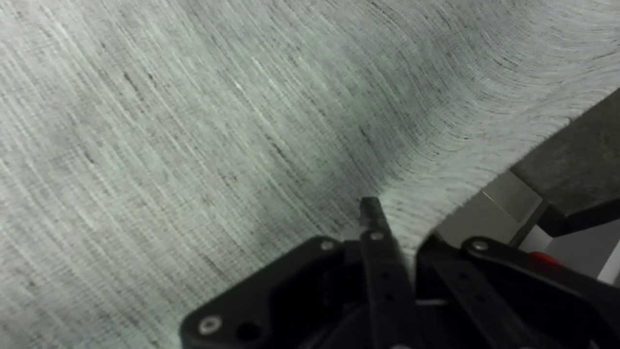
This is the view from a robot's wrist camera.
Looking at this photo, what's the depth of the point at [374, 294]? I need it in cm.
about 9.0 centimetres

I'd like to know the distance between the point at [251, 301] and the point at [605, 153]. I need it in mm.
about 1796 millimetres

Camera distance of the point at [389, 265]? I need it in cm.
about 10.2 centimetres

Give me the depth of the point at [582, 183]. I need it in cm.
about 145.7 centimetres

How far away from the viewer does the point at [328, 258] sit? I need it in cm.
about 11.4 centimetres

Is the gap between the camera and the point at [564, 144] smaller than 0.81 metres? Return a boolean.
false

